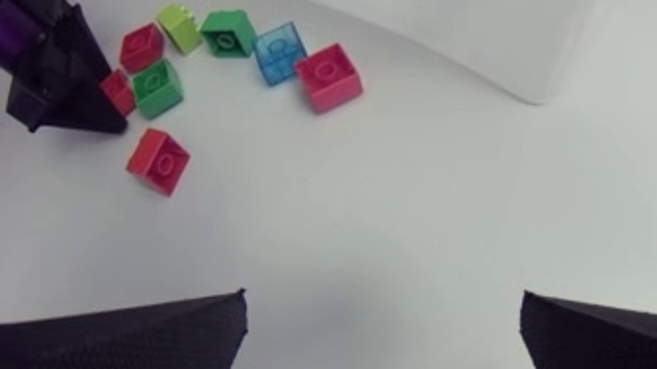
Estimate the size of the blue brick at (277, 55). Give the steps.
True size ≈ 3.2 cm
Edge pixels: (258, 65), (302, 43)
Size in the image = √((302 − 258)² + (65 − 43)²) = 49 px
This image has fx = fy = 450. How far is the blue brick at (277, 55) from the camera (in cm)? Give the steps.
Distance from the camera = focal length × true size ÷ size in the image = 450 × 3.2 ÷ 49 = 29.4 cm
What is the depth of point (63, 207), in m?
0.276
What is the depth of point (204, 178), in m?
0.266
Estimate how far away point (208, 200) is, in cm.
25.9
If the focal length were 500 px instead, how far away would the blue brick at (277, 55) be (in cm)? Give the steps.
Distance from the camera = focal length × true size ÷ size in the image = 500 × 3.2 ÷ 49 = 32.7 cm
